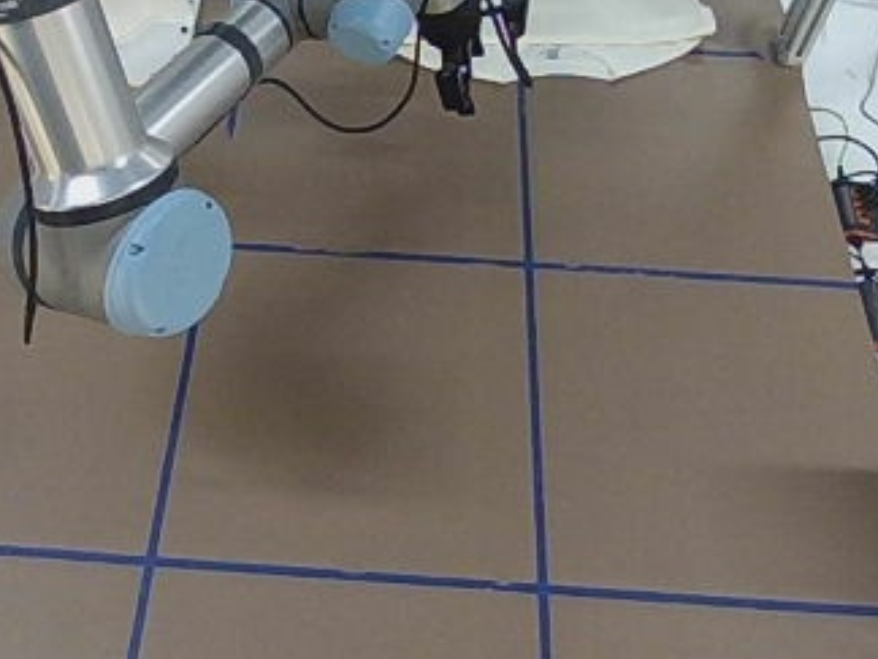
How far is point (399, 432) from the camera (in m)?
1.11
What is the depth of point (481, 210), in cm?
129.2
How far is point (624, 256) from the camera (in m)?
1.25
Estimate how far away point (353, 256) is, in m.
1.25
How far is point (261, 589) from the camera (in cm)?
100.7
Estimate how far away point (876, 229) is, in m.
1.37
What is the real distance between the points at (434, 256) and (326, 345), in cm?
18.5
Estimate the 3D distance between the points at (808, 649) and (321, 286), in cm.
64.4
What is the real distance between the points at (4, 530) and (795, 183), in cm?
105.9
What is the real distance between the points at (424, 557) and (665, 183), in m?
0.61
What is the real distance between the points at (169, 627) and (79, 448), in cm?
22.4
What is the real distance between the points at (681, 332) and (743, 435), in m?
0.14
